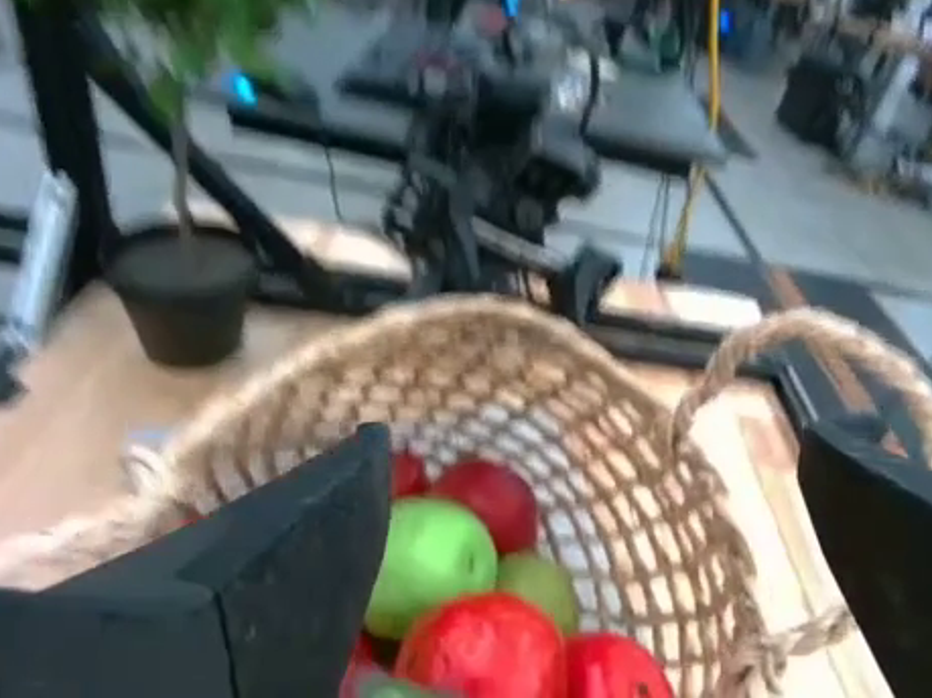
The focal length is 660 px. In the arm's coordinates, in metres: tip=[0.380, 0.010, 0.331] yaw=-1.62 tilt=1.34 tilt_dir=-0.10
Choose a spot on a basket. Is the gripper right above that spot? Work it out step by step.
Basket: pixel (490, 382)
Spot straight below the gripper: below the image
Gap right in the image ≈ -0.008 m
Gap up in the image ≈ 0.248 m
Image right, in the arm's axes = (cos(yaw), sin(yaw)) = (cos(-1.62), sin(-1.62)) = (-0.049, -0.999)
Image up, in the arm's axes = (-sin(yaw), cos(yaw)) = (0.999, -0.049)
Move = gap right · image right + gap up · image up = -0.008 · (-0.049, -0.999) + 0.248 · (0.999, -0.049) = (0.248, -0.004) m
Target = tip + move = (0.380, 0.010) + (0.248, -0.004) = (0.628, 0.006) m
Distance to move = √(0.248² + (-0.004)²) = 0.248 m
Lined up (within 0.02 m)? 0.248 ≥ 0.02, so no
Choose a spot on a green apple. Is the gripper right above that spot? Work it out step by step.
Green apple: pixel (439, 552)
Spot straight below the gripper: below the image
Gap right in the image ≈ -0.021 m
Gap up in the image ≈ 0.139 m
Image right, in the arm's axes = (cos(yaw), sin(yaw)) = (cos(-1.62), sin(-1.62)) = (-0.049, -0.999)
Image up, in the arm's axes = (-sin(yaw), cos(yaw)) = (0.999, -0.049)
Move = gap right · image right + gap up · image up = -0.021 · (-0.049, -0.999) + 0.139 · (0.999, -0.049) = (0.140, 0.014) m
Target = tip + move = (0.380, 0.010) + (0.140, 0.014) = (0.520, 0.024) m
Distance to move = √(0.140² + 0.014²) = 0.141 m
Lined up (within 0.02 m)? 0.141 ≥ 0.02, so no
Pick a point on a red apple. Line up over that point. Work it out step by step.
Red apple: pixel (480, 483)
Spot straight below the gripper: below the image
Gap right in the image ≈ -0.002 m
Gap up in the image ≈ 0.213 m
Image right, in the arm's axes = (cos(yaw), sin(yaw)) = (cos(-1.62), sin(-1.62)) = (-0.049, -0.999)
Image up, in the arm's axes = (-sin(yaw), cos(yaw)) = (0.999, -0.049)
Move = gap right · image right + gap up · image up = -0.002 · (-0.049, -0.999) + 0.213 · (0.999, -0.049) = (0.213, -0.008) m
Target = tip + move = (0.380, 0.010) + (0.213, -0.008) = (0.593, 0.002) m
Distance to move = √(0.213² + (-0.008)²) = 0.213 m
Lined up before the move (within 0.02 m)? 0.213 ≥ 0.02, so no
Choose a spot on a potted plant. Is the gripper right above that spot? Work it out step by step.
Potted plant: pixel (191, 17)
Spot straight below the gripper: below the image
Gap right in the image ≈ -0.228 m
Gap up in the image ≈ 0.355 m
Image right, in the arm's axes = (cos(yaw), sin(yaw)) = (cos(-1.62), sin(-1.62)) = (-0.049, -0.999)
Image up, in the arm's axes = (-sin(yaw), cos(yaw)) = (0.999, -0.049)
Move = gap right · image right + gap up · image up = -0.228 · (-0.049, -0.999) + 0.355 · (0.999, -0.049) = (0.366, 0.210) m
Target = tip + move = (0.380, 0.010) + (0.366, 0.210) = (0.746, 0.220) m
Distance to move = √(0.366² + 0.210²) = 0.422 m
Lined up (within 0.02 m)? 0.422 ≥ 0.02, so no
